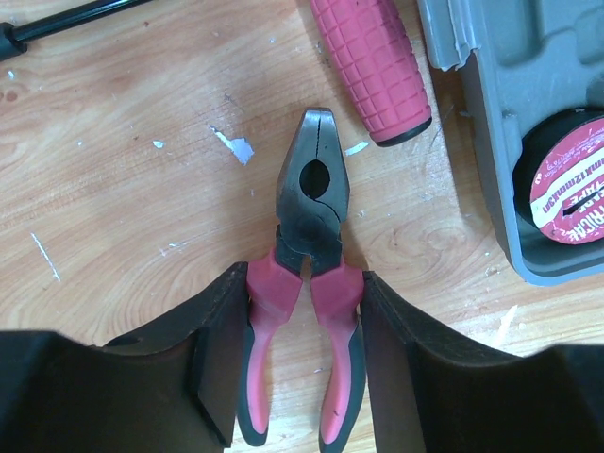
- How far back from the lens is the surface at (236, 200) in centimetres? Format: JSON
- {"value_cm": 13.8}
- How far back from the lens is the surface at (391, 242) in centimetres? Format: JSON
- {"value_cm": 14.4}
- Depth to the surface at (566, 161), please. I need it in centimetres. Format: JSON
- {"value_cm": 10.9}
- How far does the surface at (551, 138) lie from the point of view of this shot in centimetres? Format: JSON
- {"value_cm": 10.9}
